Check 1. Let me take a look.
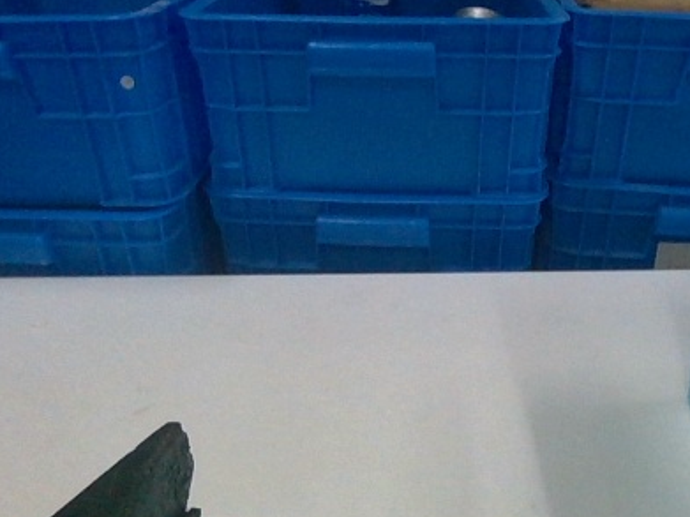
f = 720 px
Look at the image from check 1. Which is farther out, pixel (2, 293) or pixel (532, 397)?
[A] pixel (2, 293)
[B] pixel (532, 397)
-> A
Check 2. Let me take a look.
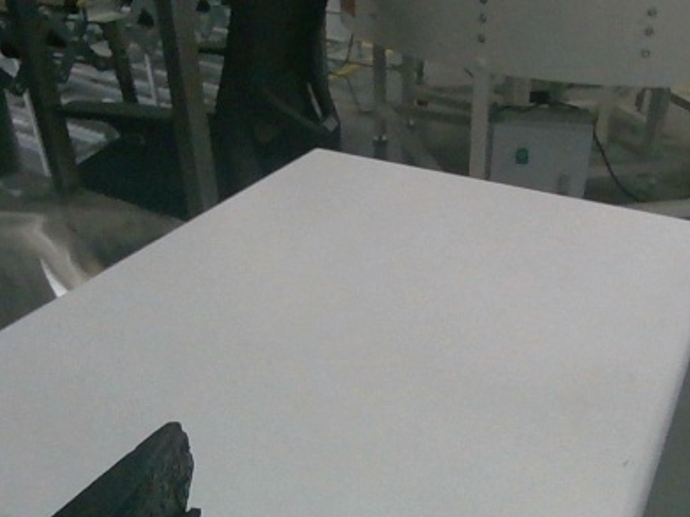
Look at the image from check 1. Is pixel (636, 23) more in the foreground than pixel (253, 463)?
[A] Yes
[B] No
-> B
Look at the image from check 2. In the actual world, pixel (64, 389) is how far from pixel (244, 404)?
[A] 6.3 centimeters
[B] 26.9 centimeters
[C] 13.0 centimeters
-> C
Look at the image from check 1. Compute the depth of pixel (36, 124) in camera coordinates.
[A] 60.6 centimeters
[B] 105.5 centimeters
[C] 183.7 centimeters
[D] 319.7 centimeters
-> A
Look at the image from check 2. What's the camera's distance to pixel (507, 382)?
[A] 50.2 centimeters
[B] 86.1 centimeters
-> A
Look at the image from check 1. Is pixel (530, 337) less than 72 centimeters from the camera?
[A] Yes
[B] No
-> A
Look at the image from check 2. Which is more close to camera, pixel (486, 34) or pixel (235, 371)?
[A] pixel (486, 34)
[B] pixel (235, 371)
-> B
